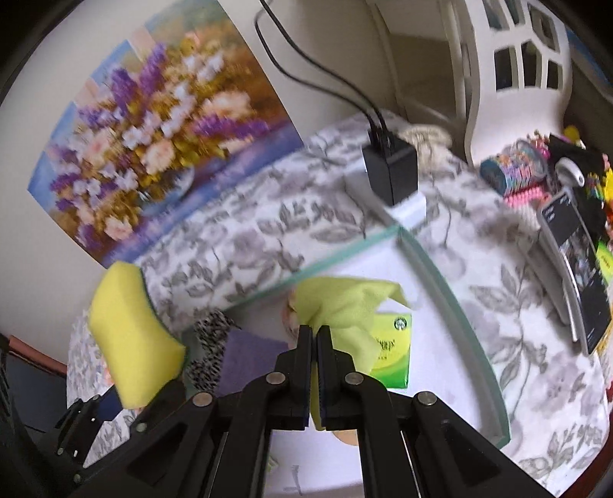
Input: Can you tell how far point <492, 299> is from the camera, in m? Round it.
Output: About 0.18 m
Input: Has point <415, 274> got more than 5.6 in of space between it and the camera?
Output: Yep
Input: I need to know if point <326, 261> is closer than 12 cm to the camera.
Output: Nope
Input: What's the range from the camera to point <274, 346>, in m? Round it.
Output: About 0.23 m
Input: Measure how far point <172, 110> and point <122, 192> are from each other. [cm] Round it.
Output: About 20 cm
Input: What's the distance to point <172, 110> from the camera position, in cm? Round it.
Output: About 28 cm
